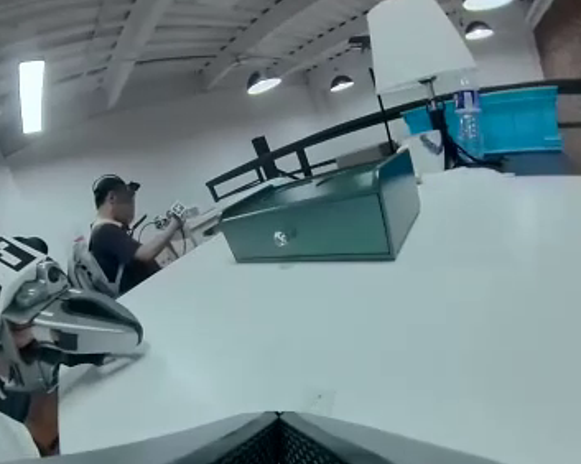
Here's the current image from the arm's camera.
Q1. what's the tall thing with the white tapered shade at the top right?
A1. a lamp

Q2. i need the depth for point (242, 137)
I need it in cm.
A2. roughly 435.7 cm

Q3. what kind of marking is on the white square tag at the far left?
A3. a black blocky pattern

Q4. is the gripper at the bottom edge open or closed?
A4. looks closed, tips together

